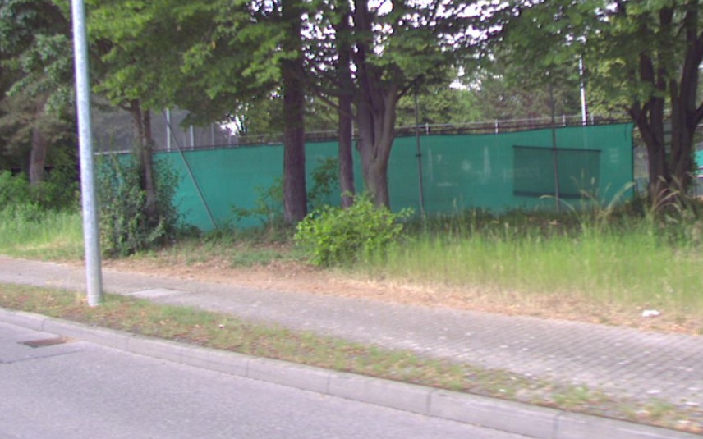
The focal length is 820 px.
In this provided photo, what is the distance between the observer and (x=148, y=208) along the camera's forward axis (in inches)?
639

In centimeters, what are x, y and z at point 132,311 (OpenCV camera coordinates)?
(-256, 104, 980)

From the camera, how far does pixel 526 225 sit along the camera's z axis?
1402cm

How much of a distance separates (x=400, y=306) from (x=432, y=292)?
28.4 inches

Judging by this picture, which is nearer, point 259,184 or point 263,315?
point 263,315

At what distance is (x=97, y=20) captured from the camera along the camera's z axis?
41.7ft

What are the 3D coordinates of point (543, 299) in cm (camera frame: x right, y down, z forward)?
(208, 84, 882)

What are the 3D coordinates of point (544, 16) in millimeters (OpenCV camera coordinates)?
(2973, -3048, 12366)

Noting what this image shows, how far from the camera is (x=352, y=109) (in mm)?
15861

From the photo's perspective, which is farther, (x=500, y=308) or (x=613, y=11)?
(x=613, y=11)

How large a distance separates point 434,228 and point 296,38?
534 cm

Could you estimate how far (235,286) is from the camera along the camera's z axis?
1176cm

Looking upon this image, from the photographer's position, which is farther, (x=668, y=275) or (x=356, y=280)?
(x=356, y=280)

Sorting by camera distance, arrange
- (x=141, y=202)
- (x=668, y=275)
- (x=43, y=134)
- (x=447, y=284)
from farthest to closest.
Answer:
(x=43, y=134) → (x=141, y=202) → (x=447, y=284) → (x=668, y=275)

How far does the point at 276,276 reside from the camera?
40.4 ft

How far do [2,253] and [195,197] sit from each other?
5.12 metres

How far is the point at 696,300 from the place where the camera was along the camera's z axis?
785 cm

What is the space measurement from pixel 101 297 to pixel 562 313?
592 centimetres

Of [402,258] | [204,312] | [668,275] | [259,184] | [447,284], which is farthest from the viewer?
[259,184]

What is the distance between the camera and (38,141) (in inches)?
1182

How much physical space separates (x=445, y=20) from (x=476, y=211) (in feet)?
22.2

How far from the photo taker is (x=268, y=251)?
47.3ft

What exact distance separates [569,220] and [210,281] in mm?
7014
